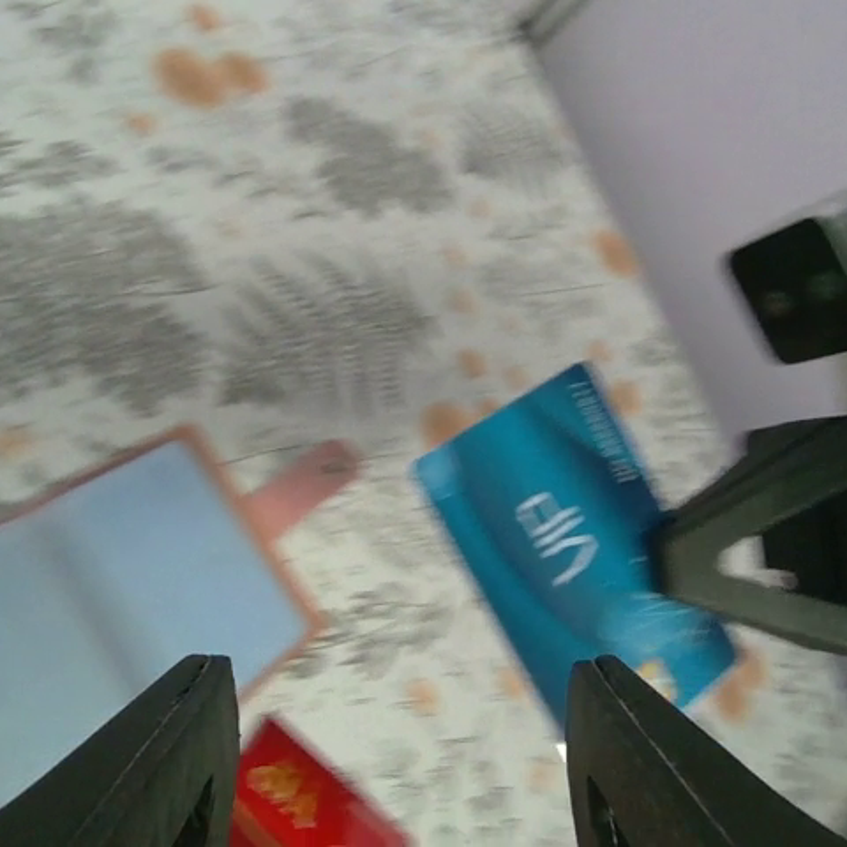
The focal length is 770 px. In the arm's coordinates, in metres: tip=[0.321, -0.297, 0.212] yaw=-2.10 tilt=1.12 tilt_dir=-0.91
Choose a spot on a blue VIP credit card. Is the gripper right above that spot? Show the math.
Blue VIP credit card: pixel (535, 486)
Where the gripper would land: (7, 807)
Error right in the picture ≈ 0.061 m
Error up in the picture ≈ 0.060 m
Picture right, in the arm's axes = (cos(yaw), sin(yaw)) = (cos(-2.10), sin(-2.10)) = (-0.505, -0.863)
Picture up, in the arm's axes = (-sin(yaw), cos(yaw)) = (0.863, -0.505)
Move = error right · picture right + error up · picture up = 0.061 · (-0.505, -0.863) + 0.060 · (0.863, -0.505) = (0.021, -0.083) m
New position = tip + move = (0.321, -0.297) + (0.021, -0.083) = (0.342, -0.380) m
Distance to move = √(0.021² + (-0.083)²) = 0.086 m
Lined up (within 0.02 m)? 0.086 ≥ 0.02, so no
